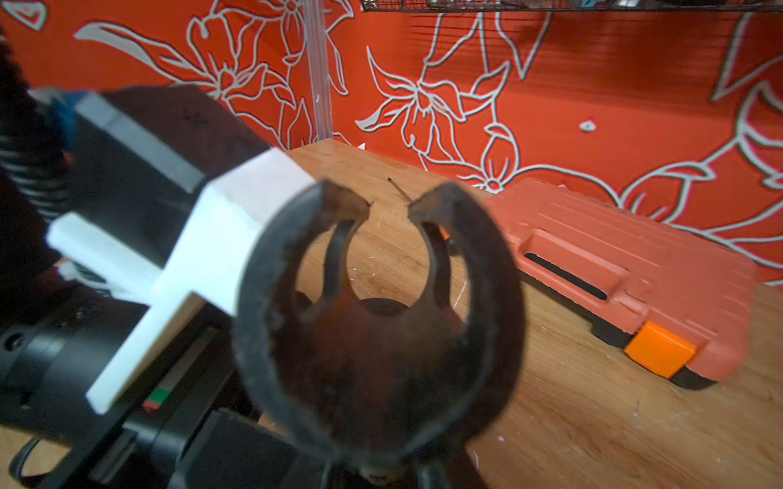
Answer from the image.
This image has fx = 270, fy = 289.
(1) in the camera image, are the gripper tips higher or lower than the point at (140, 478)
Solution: In the camera image, the gripper tips appear higher than the point at (140, 478).
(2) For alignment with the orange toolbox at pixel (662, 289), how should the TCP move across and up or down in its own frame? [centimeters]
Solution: Shift 26.6 cm to the right and 7.1 cm down.
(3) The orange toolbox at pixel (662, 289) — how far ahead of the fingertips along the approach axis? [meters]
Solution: It's 0.154 m.
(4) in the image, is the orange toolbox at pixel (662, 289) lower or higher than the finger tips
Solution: In the image, the orange toolbox at pixel (662, 289) appears higher than the finger tips.
